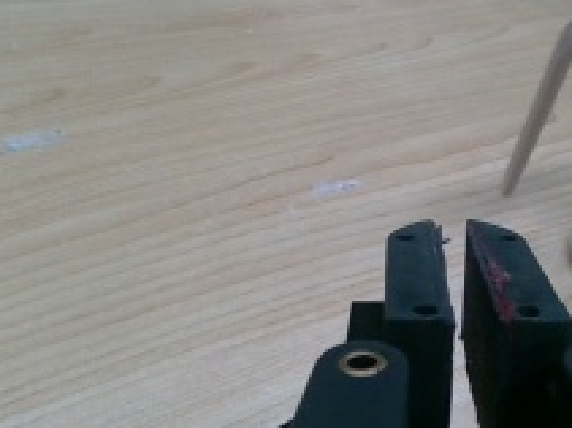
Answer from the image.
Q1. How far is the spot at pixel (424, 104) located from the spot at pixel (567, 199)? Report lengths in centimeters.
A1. Roughly 9.2 centimeters.

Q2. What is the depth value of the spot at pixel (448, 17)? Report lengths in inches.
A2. Roughly 15.3 inches.

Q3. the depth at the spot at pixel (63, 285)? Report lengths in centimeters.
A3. Roughly 20.2 centimeters.

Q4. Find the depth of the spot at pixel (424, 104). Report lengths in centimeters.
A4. Roughly 29.8 centimeters.

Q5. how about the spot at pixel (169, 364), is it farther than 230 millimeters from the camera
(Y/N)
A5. N.

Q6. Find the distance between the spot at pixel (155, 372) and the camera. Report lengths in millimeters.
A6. Roughly 176 millimeters.

